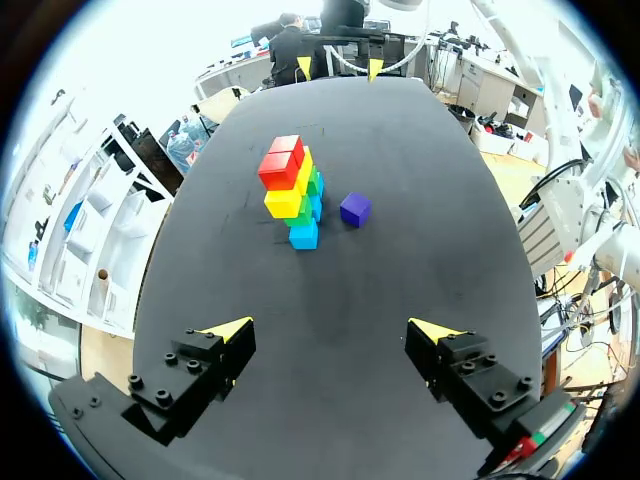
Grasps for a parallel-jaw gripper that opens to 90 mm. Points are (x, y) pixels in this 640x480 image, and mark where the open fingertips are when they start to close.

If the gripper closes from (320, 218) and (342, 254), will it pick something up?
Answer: No

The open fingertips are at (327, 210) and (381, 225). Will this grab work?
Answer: No

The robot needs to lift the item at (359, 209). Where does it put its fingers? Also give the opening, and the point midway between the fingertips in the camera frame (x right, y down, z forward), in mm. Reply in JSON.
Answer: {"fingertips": [[349, 234], [370, 198]], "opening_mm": 67, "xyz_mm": [42, -39, 286]}

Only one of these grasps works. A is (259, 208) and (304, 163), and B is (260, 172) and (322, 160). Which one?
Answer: B

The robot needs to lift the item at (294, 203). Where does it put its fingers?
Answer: [[253, 181], [320, 178]]

